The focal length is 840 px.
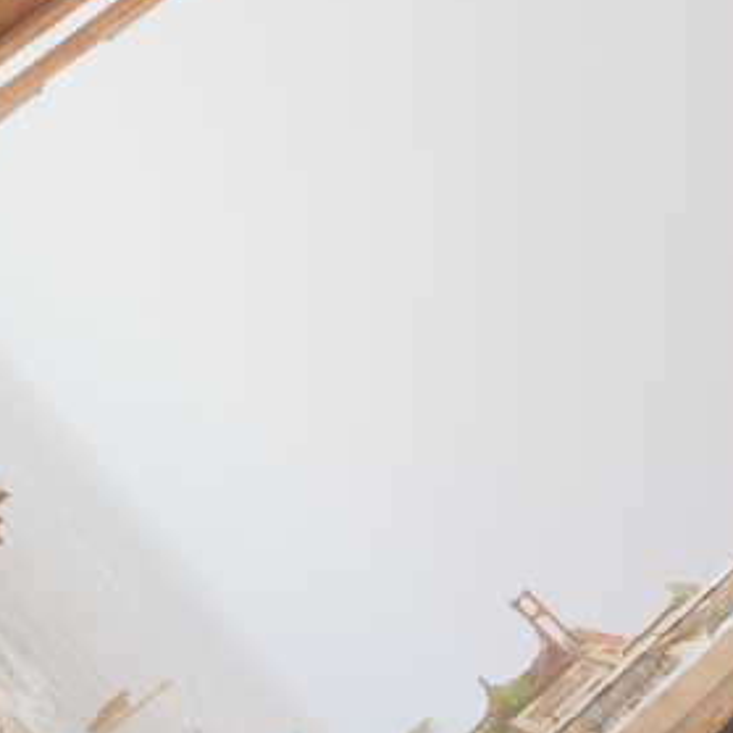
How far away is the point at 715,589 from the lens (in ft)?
75.8

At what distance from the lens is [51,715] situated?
39362mm

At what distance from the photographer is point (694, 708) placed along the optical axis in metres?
19.2

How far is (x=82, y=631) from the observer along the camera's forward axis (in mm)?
67858

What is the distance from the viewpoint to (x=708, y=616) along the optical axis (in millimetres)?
22355

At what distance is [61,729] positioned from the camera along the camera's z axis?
41.4 meters

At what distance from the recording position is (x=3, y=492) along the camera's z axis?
20.4m

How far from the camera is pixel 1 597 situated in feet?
170

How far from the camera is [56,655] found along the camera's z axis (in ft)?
174
